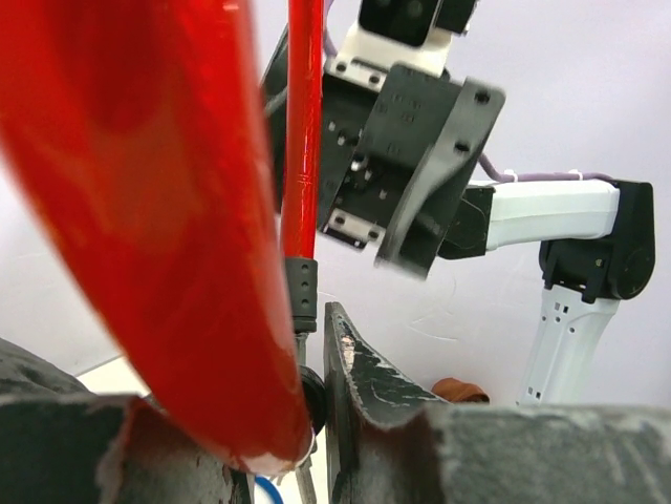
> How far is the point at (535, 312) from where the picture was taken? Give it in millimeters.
About 837 mm.
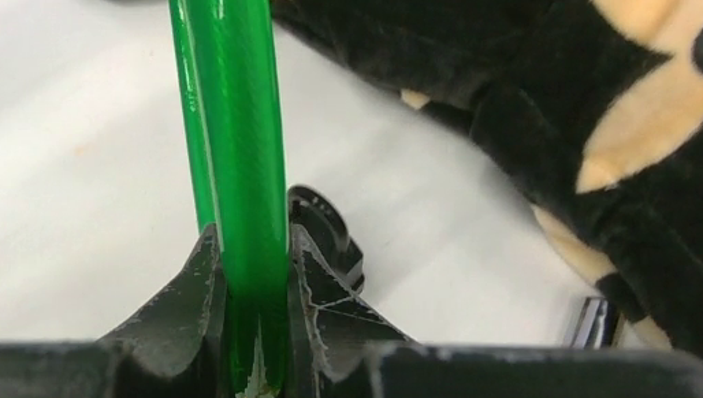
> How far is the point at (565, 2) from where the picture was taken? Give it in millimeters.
About 304 mm.
